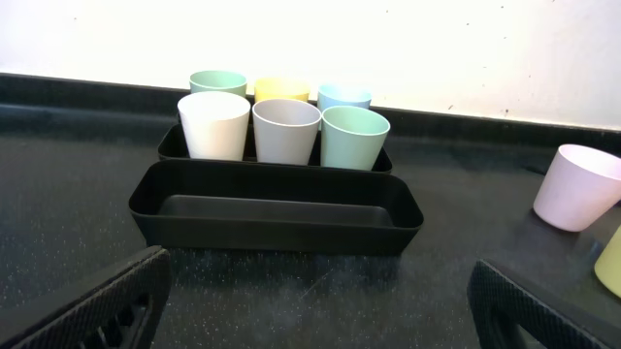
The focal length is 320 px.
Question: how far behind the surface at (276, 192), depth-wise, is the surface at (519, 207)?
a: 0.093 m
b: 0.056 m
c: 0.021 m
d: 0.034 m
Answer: b

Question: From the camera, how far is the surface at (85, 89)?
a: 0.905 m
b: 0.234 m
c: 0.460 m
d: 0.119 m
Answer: c

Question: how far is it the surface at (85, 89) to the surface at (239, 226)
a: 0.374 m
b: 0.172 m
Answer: a

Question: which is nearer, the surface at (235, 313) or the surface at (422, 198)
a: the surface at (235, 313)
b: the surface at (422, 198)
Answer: a

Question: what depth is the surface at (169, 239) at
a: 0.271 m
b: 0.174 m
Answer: a

